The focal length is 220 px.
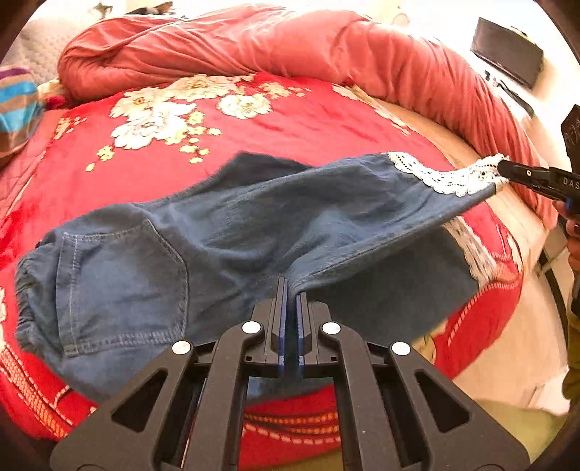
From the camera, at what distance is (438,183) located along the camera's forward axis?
0.739ft

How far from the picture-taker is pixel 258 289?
0.148 meters

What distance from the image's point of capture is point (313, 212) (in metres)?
0.195

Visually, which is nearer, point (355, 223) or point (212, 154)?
point (355, 223)

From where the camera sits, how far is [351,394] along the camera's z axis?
0.157ft

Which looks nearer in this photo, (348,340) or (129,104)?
(348,340)

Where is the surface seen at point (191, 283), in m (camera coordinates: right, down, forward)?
(-0.069, 0.037, 0.144)

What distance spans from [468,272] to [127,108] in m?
0.660

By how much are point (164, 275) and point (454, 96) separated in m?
0.848

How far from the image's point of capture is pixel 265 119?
34.8cm

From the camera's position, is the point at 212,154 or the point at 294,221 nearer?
the point at 294,221

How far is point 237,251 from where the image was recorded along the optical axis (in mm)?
163

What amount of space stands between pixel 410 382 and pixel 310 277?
8.2cm

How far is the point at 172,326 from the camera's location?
0.407 ft

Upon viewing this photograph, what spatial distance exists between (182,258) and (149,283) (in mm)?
33

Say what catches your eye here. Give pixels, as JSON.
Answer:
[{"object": "salmon duvet", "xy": [253, 40]}]

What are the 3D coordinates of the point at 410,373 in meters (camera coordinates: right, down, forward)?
(0.038, 0.045, 0.052)

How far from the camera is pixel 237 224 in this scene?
0.574 feet
